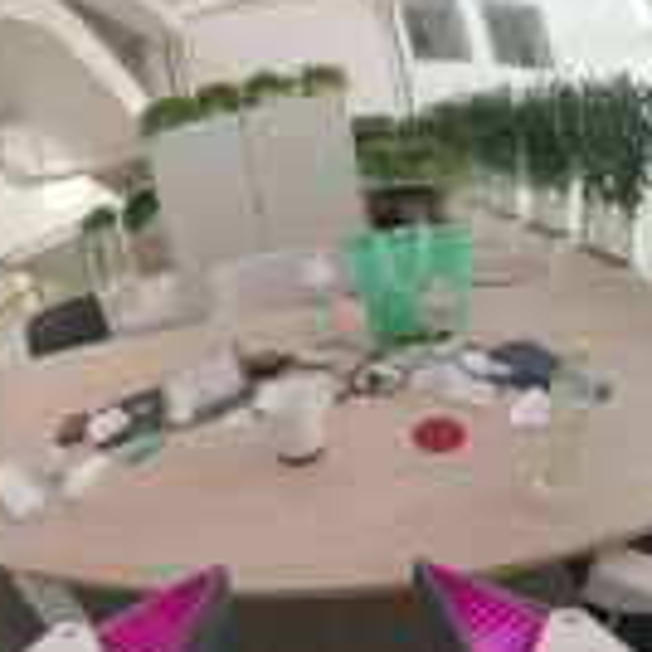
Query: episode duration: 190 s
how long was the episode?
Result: The episode lasted 190 s.
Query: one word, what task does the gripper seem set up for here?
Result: Manipulation
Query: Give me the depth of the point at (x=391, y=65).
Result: ~20.2 ft.
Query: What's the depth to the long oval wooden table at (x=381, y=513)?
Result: ~1.7 ft.
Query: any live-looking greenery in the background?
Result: Yes, several plants.
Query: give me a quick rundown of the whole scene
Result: A wooden table in a bright indoor space is cluttered with a white mug, a green tote bag, bottles, cables and a red disc. Two magenta gripper fingers show at the bottom edge. Behind the table are pale cabinets topped with plants and a row of tall greenery.
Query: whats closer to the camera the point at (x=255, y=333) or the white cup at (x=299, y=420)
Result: The white cup at (x=299, y=420).
